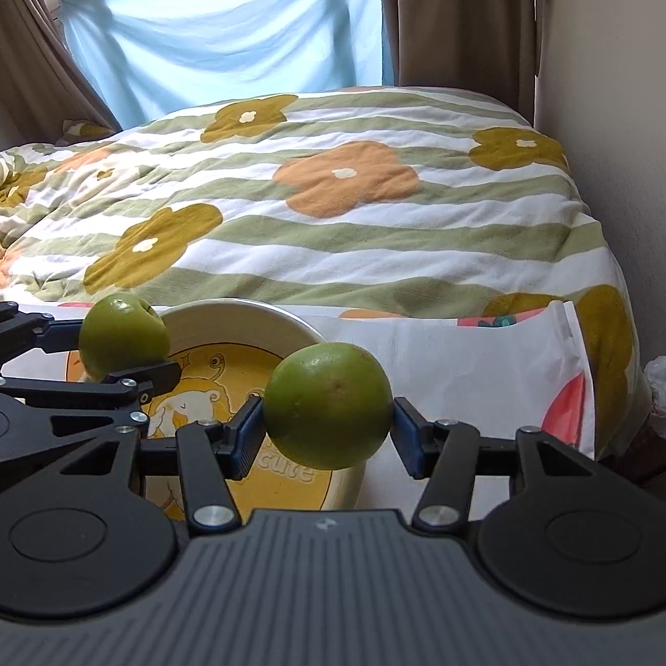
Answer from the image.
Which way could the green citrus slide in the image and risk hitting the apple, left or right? left
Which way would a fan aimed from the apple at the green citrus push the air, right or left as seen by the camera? right
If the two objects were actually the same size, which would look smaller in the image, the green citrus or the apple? the apple
